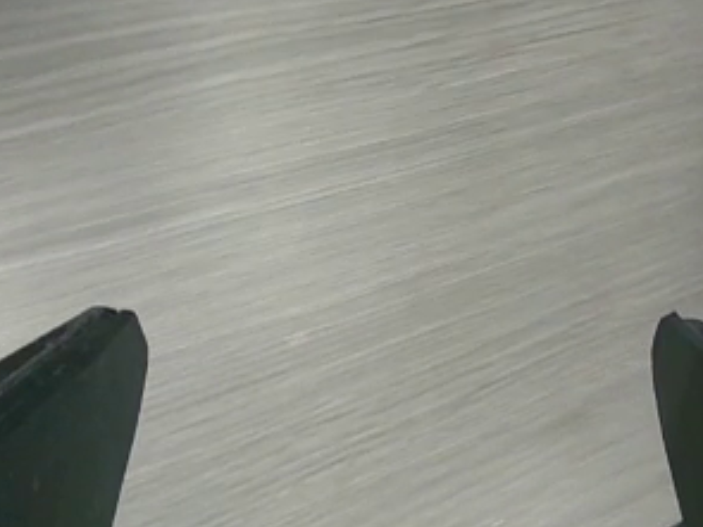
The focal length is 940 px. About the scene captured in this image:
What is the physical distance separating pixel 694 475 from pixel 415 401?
0.230 m

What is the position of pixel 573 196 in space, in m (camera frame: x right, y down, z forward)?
(0.088, -0.027, 0.366)

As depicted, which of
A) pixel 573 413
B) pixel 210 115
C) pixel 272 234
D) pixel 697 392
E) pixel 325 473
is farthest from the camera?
pixel 573 413

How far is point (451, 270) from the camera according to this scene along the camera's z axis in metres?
0.345

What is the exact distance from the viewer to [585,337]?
1.295 feet

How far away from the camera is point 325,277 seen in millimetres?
317

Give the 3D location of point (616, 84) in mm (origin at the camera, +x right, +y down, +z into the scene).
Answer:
(104, -70, 360)

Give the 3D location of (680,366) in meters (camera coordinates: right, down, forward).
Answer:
(0.048, 0.015, 0.134)

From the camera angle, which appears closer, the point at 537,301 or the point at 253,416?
the point at 253,416

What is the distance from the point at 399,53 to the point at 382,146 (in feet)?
0.102

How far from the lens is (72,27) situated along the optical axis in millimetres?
251

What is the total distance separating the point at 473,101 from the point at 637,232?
112 millimetres

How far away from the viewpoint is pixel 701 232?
41.5 cm

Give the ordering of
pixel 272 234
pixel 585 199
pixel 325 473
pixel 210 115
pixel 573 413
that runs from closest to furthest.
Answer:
pixel 210 115 < pixel 272 234 < pixel 325 473 < pixel 585 199 < pixel 573 413

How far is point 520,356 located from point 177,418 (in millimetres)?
144

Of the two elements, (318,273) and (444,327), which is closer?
(318,273)

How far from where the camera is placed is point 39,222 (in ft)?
0.863

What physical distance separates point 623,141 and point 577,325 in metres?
0.079

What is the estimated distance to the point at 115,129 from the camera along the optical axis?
0.871 ft

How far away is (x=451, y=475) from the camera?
0.378 m

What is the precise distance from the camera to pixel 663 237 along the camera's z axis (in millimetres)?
402

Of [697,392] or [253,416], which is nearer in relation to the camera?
[697,392]

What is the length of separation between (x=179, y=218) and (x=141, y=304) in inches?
1.11
